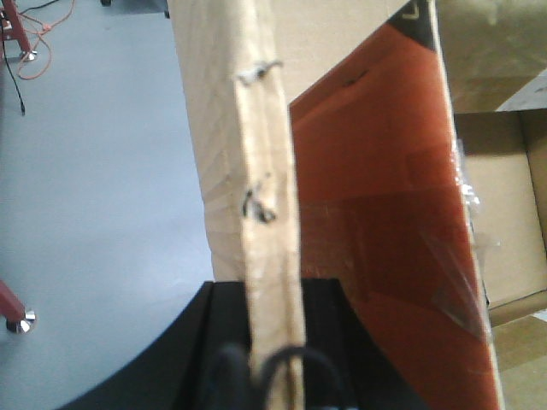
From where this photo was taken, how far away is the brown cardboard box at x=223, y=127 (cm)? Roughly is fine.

Approx. 12 cm

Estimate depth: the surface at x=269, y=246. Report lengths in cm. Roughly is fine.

Approx. 9 cm

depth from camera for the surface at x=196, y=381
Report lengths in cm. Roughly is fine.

Approx. 8 cm

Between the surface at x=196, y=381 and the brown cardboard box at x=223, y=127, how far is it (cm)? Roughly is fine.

Approx. 7 cm

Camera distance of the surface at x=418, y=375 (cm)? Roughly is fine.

Approx. 18 cm

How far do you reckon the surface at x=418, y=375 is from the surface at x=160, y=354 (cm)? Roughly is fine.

Approx. 14 cm

